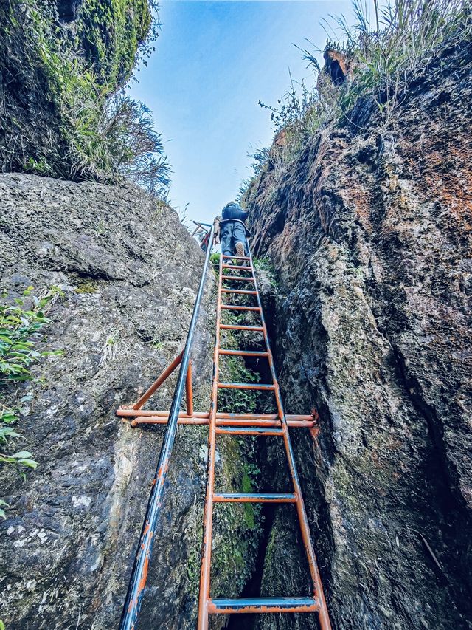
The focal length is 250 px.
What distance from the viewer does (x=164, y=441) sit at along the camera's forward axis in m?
1.01

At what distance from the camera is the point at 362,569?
4.31ft

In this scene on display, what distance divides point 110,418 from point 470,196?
2.86 m

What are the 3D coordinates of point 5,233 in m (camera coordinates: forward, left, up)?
(1.92, 1.75, 0.62)

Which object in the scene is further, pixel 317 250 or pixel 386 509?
pixel 317 250

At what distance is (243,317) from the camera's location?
11.8 feet

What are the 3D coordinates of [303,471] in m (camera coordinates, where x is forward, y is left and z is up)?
(1.84, -0.49, -1.14)

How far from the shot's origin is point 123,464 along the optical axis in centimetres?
169

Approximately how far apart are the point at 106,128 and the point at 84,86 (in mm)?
400

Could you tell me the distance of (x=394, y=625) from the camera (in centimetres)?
115

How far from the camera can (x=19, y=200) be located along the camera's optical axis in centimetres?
211

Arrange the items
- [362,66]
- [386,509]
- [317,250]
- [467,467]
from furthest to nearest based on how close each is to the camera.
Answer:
[362,66] > [317,250] > [386,509] > [467,467]

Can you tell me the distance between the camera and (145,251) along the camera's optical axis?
289 centimetres

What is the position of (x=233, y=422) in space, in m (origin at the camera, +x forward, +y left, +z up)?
(1.89, 0.02, -0.80)

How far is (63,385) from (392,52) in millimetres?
4523

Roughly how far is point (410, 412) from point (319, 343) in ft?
2.47

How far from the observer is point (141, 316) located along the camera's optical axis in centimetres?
242

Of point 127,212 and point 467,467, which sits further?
point 127,212

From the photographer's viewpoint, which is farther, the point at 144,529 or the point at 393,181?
the point at 393,181

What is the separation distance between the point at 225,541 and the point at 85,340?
1.82 meters

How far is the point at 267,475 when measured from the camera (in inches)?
88.8

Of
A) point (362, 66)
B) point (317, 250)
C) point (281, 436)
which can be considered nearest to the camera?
point (281, 436)

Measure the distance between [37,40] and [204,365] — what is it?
3557mm
